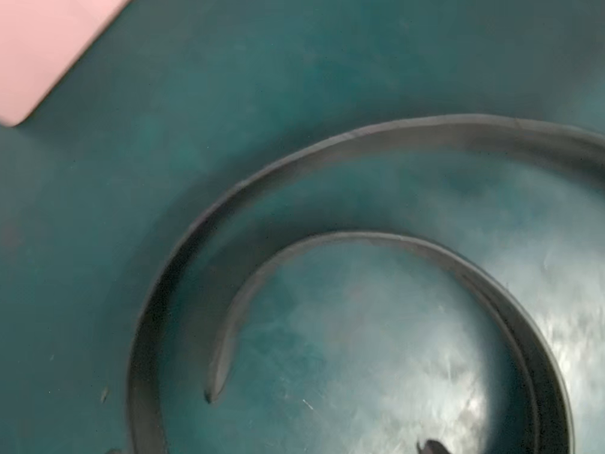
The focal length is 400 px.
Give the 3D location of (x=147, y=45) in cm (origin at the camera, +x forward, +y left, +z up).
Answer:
(21.4, 8.4, 9.1)

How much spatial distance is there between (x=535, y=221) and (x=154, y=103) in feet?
0.648

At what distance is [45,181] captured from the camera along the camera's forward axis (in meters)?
0.206

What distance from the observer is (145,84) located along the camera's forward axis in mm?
212

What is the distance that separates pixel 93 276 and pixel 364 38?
0.181 metres

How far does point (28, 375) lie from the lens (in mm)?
195

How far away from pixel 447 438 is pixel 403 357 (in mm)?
40

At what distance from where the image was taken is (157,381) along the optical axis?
194 millimetres

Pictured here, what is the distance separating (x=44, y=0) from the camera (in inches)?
7.16

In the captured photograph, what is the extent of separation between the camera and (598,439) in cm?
19.4

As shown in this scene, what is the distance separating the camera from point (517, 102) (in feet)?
0.690

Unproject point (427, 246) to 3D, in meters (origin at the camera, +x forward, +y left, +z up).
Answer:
(0.201, -0.059, -0.010)

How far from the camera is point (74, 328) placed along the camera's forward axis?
19.8 cm

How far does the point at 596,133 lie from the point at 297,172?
0.463ft

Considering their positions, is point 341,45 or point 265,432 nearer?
point 265,432

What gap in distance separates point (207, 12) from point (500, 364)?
22.1 cm

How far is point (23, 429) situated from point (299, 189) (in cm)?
18.7

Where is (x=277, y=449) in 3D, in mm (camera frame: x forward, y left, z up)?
(192, 13, -103)

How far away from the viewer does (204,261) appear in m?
0.202
